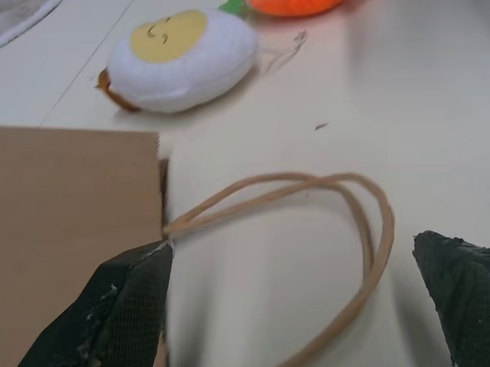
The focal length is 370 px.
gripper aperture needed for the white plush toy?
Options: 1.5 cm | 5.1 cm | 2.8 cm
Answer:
5.1 cm
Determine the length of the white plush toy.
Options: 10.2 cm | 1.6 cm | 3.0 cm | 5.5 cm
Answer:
10.2 cm
